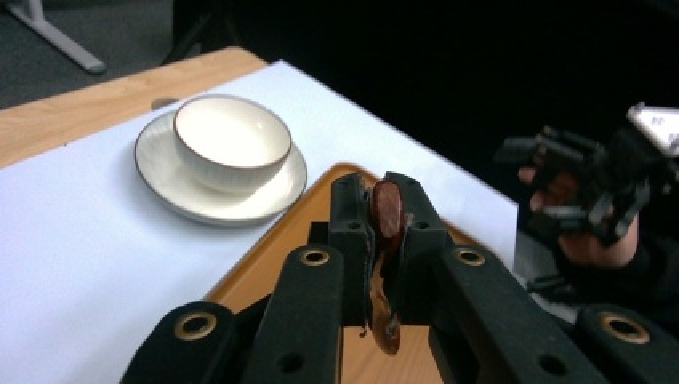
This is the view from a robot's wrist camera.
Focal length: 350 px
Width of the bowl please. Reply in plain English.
A grasp on the bowl requires a jaw opening of about 11.0 cm.
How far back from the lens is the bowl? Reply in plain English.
The distance between the lens and the bowl is 39.0 cm.
